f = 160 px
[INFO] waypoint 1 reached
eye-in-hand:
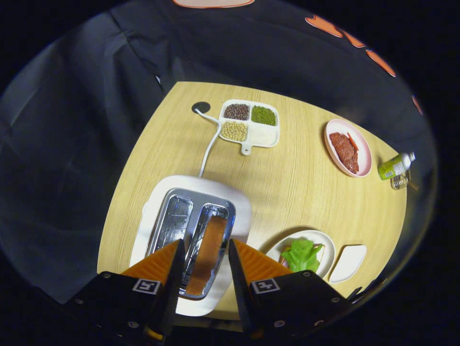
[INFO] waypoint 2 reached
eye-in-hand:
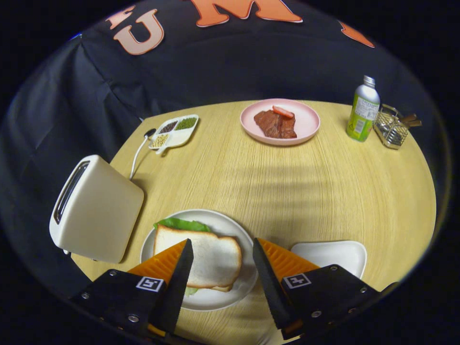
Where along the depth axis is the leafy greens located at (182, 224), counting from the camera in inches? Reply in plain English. The leafy greens located at (182, 224) sits 9.3 inches from the camera.
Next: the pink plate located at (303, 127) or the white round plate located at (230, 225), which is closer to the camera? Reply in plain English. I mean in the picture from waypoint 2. Looking at the pink plate located at (303, 127) and the white round plate located at (230, 225), the camera sits closer to the white round plate.
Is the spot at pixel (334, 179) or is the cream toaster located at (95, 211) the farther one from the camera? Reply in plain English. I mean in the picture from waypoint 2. Ranking the spot at pixel (334, 179) and the cream toaster located at (95, 211) by depth, the farther comes out as the spot at pixel (334, 179).
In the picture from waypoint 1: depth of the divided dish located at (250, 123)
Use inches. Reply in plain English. From where the picture was taken, the divided dish located at (250, 123) is about 15.7 inches away.
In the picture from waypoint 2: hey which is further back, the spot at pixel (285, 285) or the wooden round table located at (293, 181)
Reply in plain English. Out of the spot at pixel (285, 285) and the wooden round table located at (293, 181), the one further from the camera is the wooden round table located at (293, 181).
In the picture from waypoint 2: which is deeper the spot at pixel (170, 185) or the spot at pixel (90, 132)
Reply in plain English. From the camera's viewpoint, the farther of the spot at pixel (170, 185) and the spot at pixel (90, 132) is the spot at pixel (90, 132).
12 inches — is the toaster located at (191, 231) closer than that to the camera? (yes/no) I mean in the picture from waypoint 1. Yes.
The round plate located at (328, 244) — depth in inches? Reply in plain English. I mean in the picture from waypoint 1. The estimated depth of the round plate located at (328, 244) from the camera is 11.2 inches.
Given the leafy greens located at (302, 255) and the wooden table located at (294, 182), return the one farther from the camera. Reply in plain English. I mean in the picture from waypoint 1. Of the leafy greens located at (302, 255) and the wooden table located at (294, 182), the more distant from the viewpoint is the wooden table.
